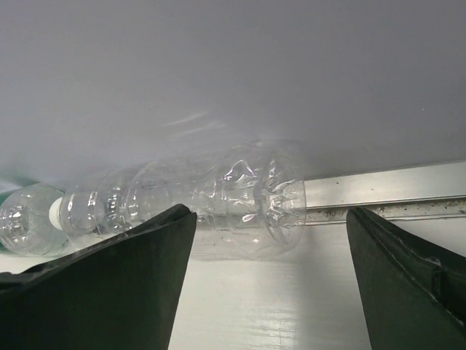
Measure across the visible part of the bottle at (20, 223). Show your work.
Real span: about 5.4 cm
Endpoints: (20, 189), (20, 254)
Span in the image = 254 - 189 = 65 px
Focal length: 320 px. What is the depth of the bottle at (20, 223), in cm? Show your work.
Depth = focal length * real span / span in the image = 320 * 5.4 / 65 = 26.6 cm
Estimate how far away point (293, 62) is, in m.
0.122
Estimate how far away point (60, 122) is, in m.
0.184
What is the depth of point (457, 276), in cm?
6.7
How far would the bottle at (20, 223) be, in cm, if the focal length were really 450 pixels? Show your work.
Depth = focal length * real span / span in the image = 450 * 5.4 / 65 = 37.4 cm
